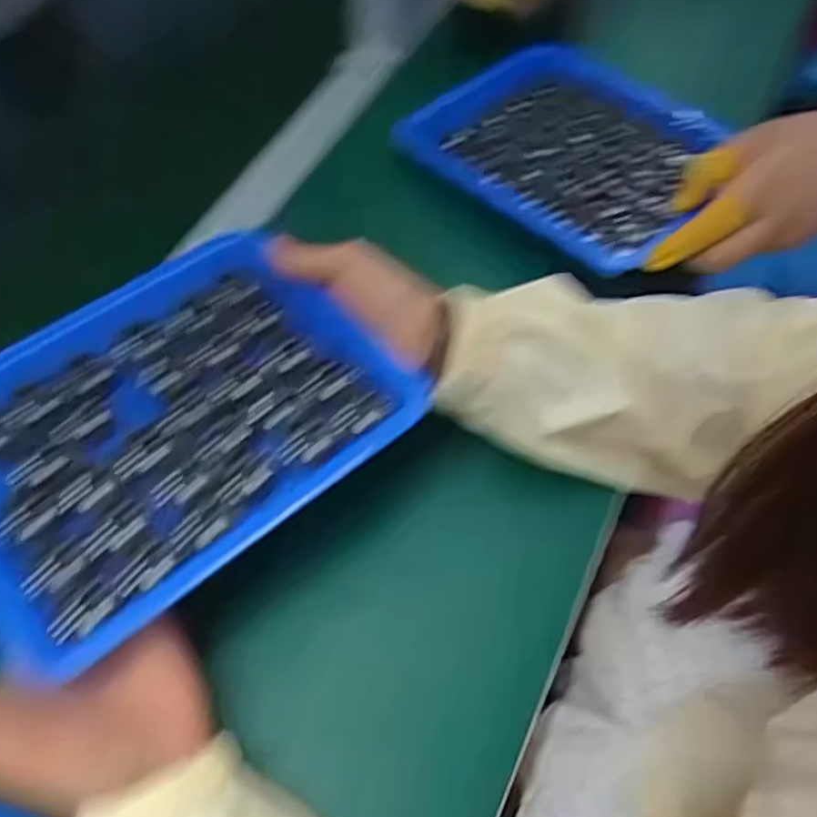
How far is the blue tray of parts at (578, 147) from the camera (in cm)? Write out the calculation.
Opposite edges: (464, 82), (689, 220)
Physical size ≈ 19.9 cm
Apparent size = √((689 − 464)² + (220 − 82)²) = 264 px
Focal length ≈ 690 px
Depth = focal length × physical size ÷ apparent size = 690 × 19.9 ÷ 264 = 52.0 cm
